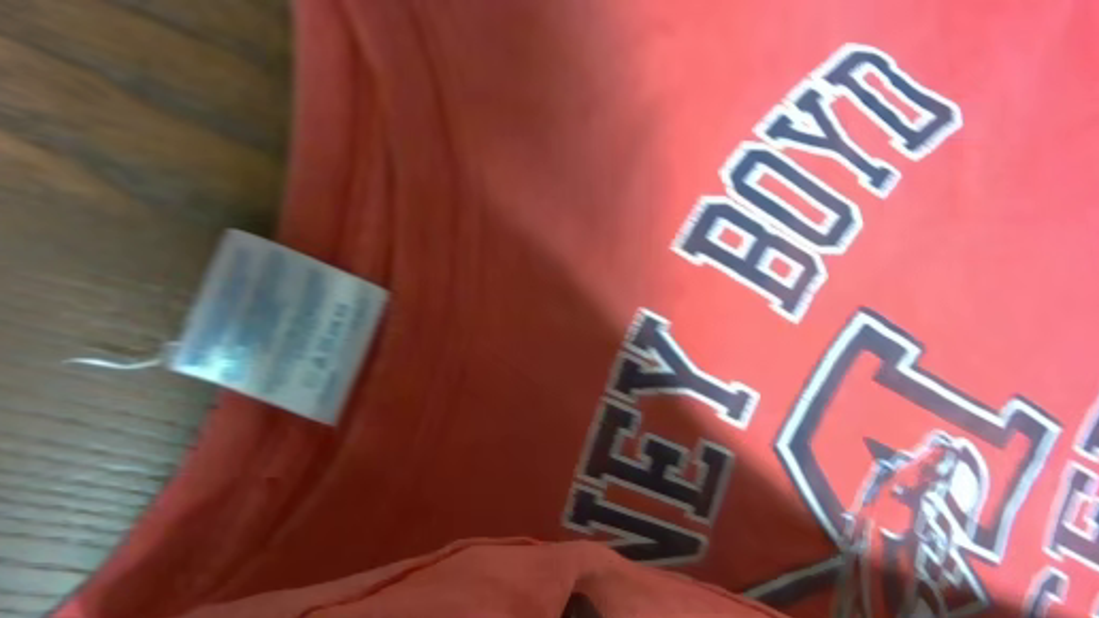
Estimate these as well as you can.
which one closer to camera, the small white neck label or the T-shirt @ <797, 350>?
small white neck label
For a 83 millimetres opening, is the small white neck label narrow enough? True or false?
True.
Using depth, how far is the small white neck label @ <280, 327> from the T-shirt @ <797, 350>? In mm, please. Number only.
140
